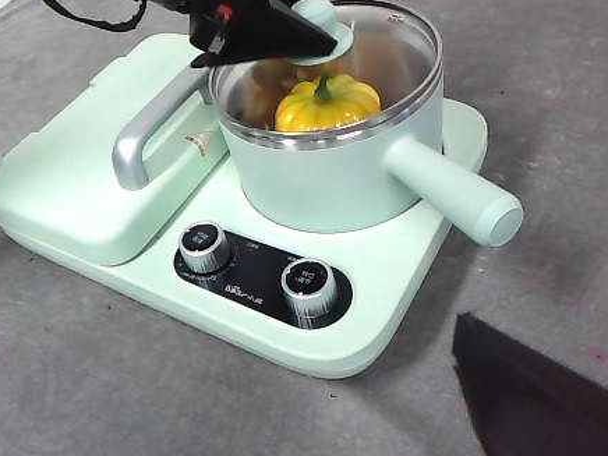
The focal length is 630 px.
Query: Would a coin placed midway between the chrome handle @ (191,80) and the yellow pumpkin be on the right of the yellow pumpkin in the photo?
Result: No.
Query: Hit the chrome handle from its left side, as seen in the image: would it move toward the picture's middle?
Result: Yes.
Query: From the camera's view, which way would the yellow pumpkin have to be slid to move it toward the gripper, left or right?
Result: Left.
